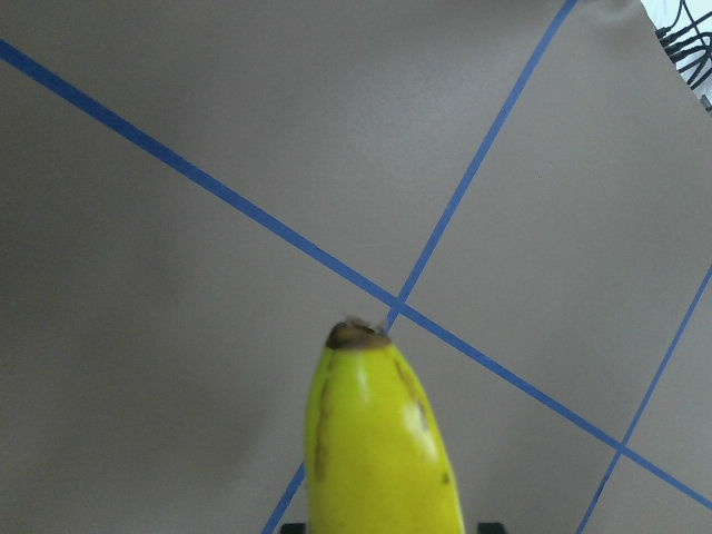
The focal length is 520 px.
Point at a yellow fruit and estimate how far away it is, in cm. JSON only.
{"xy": [379, 472], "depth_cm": 11.6}
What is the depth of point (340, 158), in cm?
42.2
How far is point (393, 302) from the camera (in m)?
0.47
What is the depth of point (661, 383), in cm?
66.1
